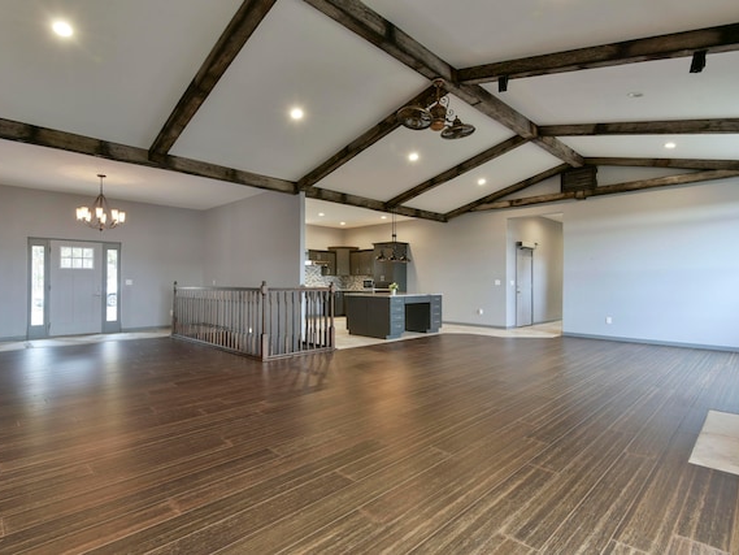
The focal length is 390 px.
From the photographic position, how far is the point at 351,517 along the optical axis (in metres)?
1.95

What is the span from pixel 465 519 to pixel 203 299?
23.0 ft

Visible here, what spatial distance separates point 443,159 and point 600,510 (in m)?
6.63

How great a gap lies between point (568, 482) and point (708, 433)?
1.75 metres

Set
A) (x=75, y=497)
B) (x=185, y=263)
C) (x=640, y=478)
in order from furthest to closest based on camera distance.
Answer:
(x=185, y=263), (x=640, y=478), (x=75, y=497)

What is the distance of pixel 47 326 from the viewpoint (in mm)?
7902

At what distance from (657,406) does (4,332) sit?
10539 mm

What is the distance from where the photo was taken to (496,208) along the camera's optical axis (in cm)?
1001

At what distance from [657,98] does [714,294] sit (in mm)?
4080

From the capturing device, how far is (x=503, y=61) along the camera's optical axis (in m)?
4.75

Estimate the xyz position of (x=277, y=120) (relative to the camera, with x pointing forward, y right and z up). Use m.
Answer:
(5.62, -1.34, 2.28)

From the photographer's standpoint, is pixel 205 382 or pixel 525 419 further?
pixel 205 382

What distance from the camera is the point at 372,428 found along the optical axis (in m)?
3.19

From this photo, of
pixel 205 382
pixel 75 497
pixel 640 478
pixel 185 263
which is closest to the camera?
pixel 75 497

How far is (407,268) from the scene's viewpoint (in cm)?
1198

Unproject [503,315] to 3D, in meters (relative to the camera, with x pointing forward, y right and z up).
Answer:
(9.93, 3.34, -0.94)

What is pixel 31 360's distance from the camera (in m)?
5.55

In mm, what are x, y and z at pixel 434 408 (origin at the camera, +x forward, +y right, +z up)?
(3704, 605, -1234)

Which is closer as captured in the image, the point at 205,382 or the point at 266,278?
the point at 205,382

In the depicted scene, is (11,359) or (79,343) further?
(79,343)

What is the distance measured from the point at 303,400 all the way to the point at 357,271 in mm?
9523

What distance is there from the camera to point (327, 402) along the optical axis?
3.84 meters

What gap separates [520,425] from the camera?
10.8ft
